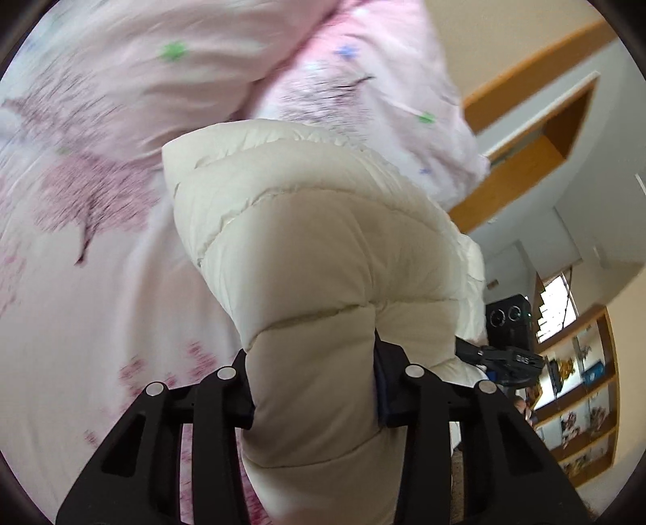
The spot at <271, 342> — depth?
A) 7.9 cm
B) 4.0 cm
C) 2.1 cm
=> A) 7.9 cm
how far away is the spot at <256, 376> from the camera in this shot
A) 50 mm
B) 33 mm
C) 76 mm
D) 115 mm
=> C) 76 mm
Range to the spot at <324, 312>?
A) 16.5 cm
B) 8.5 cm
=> B) 8.5 cm
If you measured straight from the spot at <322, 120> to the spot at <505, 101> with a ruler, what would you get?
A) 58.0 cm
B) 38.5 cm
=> A) 58.0 cm
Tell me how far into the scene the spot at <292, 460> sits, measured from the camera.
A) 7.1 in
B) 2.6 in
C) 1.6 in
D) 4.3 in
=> B) 2.6 in
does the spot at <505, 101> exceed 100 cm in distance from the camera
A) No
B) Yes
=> A) No
